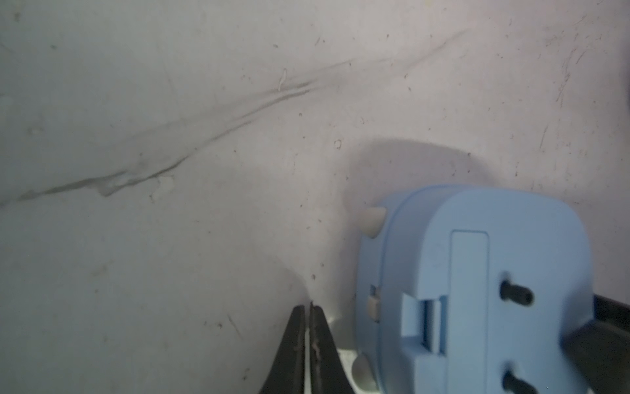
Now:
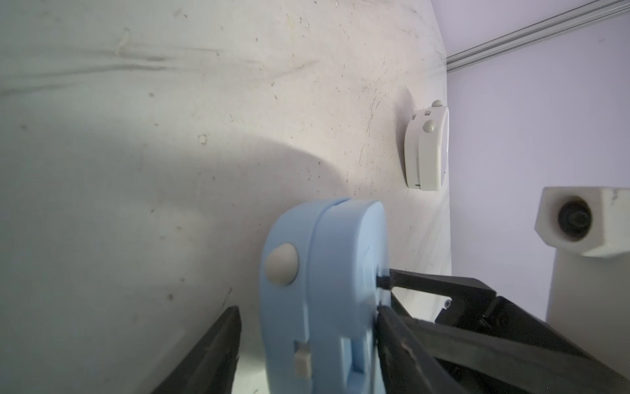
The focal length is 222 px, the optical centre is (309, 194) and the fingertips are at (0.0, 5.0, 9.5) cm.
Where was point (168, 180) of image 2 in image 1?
[312, 181]
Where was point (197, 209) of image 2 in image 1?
[333, 206]
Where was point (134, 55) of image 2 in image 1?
[289, 87]
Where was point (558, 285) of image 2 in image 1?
out of view
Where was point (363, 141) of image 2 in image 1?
[548, 116]
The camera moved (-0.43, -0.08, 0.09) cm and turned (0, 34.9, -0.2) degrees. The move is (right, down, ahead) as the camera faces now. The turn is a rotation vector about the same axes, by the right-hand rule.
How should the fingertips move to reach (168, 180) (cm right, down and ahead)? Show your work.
In image 1: (312, 181)
Lens distortion: small
Corrected for the turn = (312, 181) rotated by (0, -34.9, 0.2) degrees = (159, 178)
Disparity in x = 159 - 168 = -9 px, too small to triangulate
Depth by eye: about 8.3 cm
Right of the camera = (x - centre x) * depth / focal length = (168 - 309) * 8.3 / 222 = -5.3 cm
Down from the camera = (y - centre y) * depth / focal length = (180 - 194) * 8.3 / 222 = -0.5 cm
From the fingertips = (right, down, depth) - fingertips = (-5.3, -0.5, 8.3) - (0.0, 5.0, 9.5) = (-5.3, -5.5, -1.2) cm
Would closing now pinch that exact spot? no
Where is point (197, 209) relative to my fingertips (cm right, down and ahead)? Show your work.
In image 1: (333, 206)
Lens distortion: small
Corrected for the turn = (333, 206) rotated by (0, -34.9, 0.2) degrees = (187, 207)
Disparity in x = 187 - 197 = -10 px
Pixels from centre = 187 - 309 = -122 px
Depth = (focal length * move right - pixels from centre * move ahead) / disparity = (222 * (-0.43) - (-122) * 0.09) / (-10) = (-95.46 - (-10.98)) / (-10) = -84.48 / (-10) = 8.4 cm
Right of the camera = (x - centre x) * depth / focal length = (197 - 309) * 8.4 / 222 = -4.2 cm
Down from the camera = (y - centre y) * depth / focal length = (209 - 194) * 8.4 / 222 = 0.6 cm
From the fingertips = (right, down, depth) - fingertips = (-4.2, 0.6, 8.4) - (0.0, 5.0, 9.5) = (-4.2, -4.4, -1.1) cm
Would closing now pinch that exact spot? no
